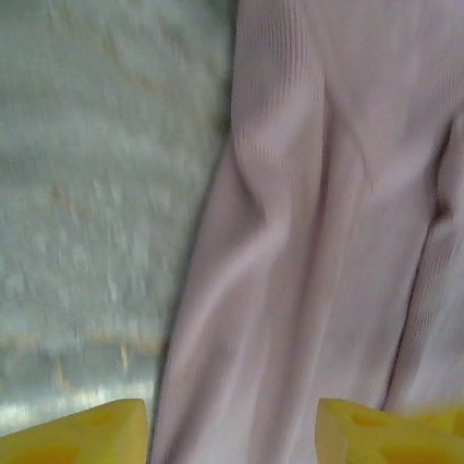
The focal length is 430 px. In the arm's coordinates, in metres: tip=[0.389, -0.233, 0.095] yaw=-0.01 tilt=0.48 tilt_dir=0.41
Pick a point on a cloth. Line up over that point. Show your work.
Cloth: pixel (400, 131)
Going straight down, the gripper lands at: (142, 309)
Offset right in the image ≈ 0.119 m
Offset up in the image ≈ 0.065 m
Image right, in the arm's axes = (cos(yaw), sin(yaw)) = (cos(-0.01), sin(-0.01)) = (1.000, -0.010)
Image up, in the arm's axes = (-sin(yaw), cos(yaw)) = (0.010, 1.000)
Move = offset right × image right + offset up × image up = 0.119 × (1.000, -0.010) + 0.065 × (0.010, 1.000) = (0.120, 0.064) m
New position = tip + move = (0.389, -0.233) + (0.120, 0.064) = (0.509, -0.169) m
Length of the move = √(0.120² + 0.064²) = 0.136 m
Already lined up (within 0.02 m)? 0.136 ≥ 0.02, so no
